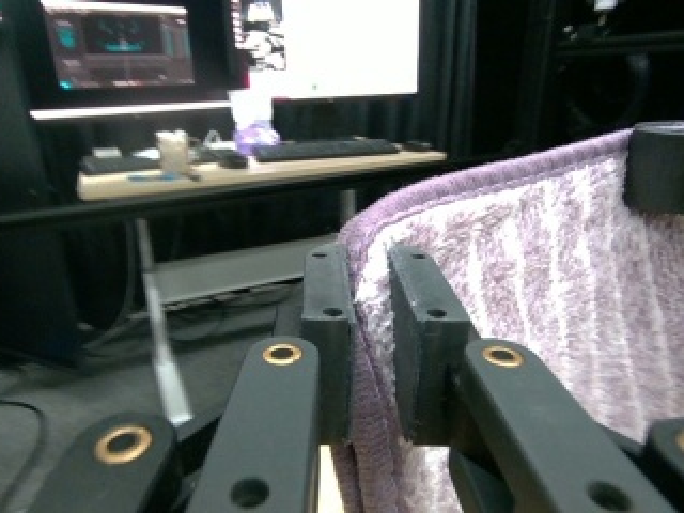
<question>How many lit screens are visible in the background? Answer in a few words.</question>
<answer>Two lit screens</answer>
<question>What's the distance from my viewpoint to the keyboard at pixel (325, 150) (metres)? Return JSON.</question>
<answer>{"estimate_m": 1.41}</answer>
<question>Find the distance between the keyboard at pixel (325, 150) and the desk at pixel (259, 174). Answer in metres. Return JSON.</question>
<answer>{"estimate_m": 0.32}</answer>
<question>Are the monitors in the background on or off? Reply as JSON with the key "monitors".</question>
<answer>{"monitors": "on"}</answer>
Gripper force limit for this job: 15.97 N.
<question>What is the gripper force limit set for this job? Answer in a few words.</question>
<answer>15.97 N</answer>
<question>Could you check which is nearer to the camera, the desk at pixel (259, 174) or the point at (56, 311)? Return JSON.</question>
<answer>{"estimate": "desk at pixel (259, 174)"}</answer>
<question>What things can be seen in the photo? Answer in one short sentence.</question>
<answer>A fuzzy purple and white cloth, a dark gripper, and a desk with monitors and a keyboard are in view.</answer>
